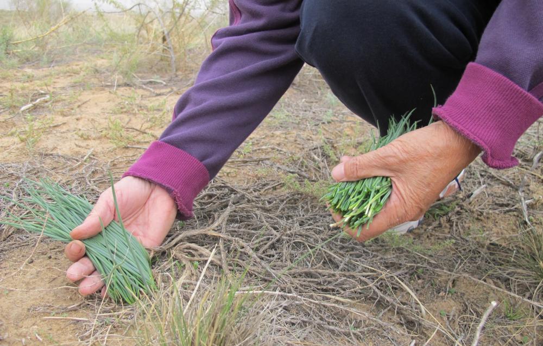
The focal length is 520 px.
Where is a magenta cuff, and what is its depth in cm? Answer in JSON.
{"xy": [172, 173], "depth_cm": 64.2}
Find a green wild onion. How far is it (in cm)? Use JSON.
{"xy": [365, 189], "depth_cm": 58.7}
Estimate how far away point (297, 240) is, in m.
0.687
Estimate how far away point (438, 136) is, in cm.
54.7
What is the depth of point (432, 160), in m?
0.547
